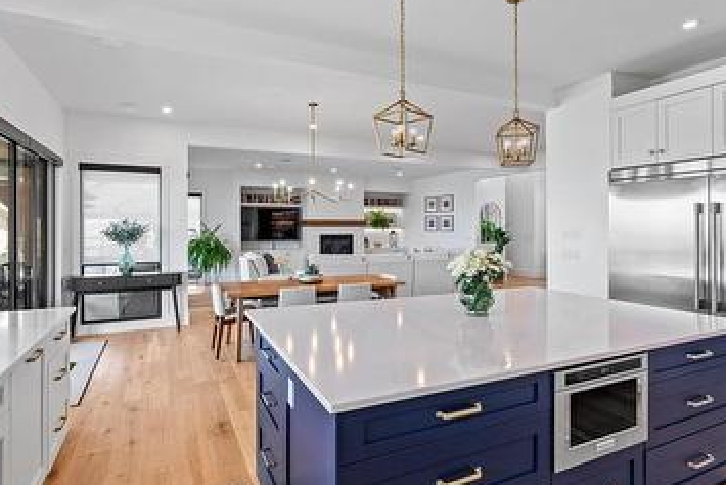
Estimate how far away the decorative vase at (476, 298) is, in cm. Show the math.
Edge pixels: (476, 279), (476, 316)
Physical span ≈ 19.5 cm
Apparent span = 316 - 279 = 37 px
Focal length ≈ 430 px
Depth = focal length · physical span / apparent span = 430 · 19.5 / 37 = 226.6 cm
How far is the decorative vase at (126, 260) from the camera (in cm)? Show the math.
Edge pixels: (127, 245), (125, 275)
Physical span ≈ 38.4 cm
Apparent span = √((127 - 125)² + (275 - 245)²) = 30 px
Depth = focal length · physical span / apparent span = 430 · 38.4 / 30 = 550.4 cm
